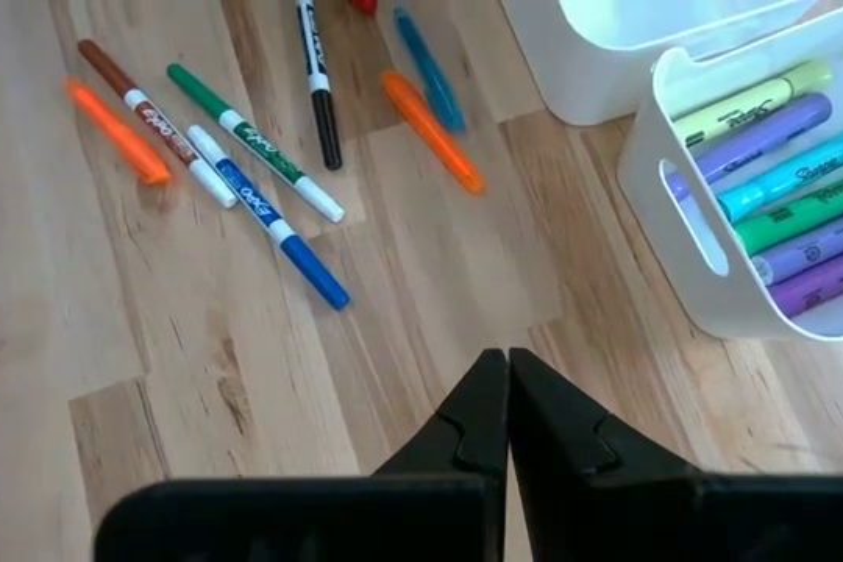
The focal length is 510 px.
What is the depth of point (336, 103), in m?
0.297
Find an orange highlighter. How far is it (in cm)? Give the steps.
Pixel: (401, 92)
Endpoints: (385, 71), (479, 194)
Apparent span = sqrt((479 - 385)^2 + (194 - 71)^2) = 155 px
Physical span ≈ 9.2 cm
Distance = focal length * physical span / apparent span = 510 * 9.2 / 155 = 30.3 cm
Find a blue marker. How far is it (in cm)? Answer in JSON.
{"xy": [284, 236], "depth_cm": 26.8}
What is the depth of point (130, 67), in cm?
29.9
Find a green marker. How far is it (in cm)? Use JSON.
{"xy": [200, 94], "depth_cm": 28.7}
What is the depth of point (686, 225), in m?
0.231
